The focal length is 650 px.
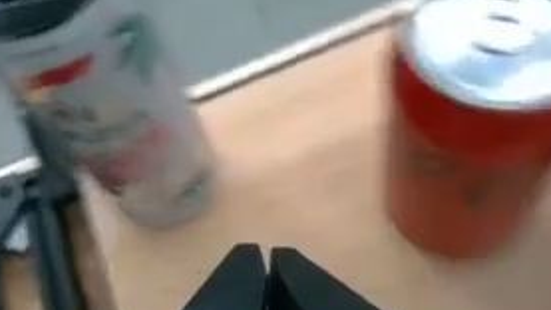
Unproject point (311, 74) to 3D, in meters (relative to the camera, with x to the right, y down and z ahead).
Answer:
(0.018, -0.043, 0.346)

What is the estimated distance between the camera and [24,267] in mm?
349

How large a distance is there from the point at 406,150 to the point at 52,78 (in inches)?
4.65

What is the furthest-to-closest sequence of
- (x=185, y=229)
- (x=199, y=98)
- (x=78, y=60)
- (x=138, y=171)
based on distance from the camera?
1. (x=199, y=98)
2. (x=185, y=229)
3. (x=138, y=171)
4. (x=78, y=60)

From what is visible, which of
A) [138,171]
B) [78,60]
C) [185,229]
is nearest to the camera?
[78,60]

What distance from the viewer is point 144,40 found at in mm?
211

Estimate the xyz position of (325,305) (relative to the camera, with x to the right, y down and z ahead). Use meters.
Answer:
(0.006, 0.019, 0.082)

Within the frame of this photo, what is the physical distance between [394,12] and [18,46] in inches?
9.59

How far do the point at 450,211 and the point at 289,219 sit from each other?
9.1 centimetres

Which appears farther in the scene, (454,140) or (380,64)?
(380,64)

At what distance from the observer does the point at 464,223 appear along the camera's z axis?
0.813 feet

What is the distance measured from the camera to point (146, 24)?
210 millimetres

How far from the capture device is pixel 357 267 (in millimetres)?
295

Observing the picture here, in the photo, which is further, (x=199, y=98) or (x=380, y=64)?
(x=199, y=98)

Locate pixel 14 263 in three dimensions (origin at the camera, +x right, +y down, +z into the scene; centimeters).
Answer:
(-14.8, 6.2, 35.2)

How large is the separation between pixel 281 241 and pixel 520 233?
0.104m

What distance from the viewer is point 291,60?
1.211 ft

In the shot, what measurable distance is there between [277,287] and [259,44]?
140.5 centimetres

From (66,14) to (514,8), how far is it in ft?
0.434

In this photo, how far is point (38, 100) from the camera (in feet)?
0.669

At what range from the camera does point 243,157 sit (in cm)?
32.7

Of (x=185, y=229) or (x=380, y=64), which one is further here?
(x=380, y=64)

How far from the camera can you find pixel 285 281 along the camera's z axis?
0.090 meters
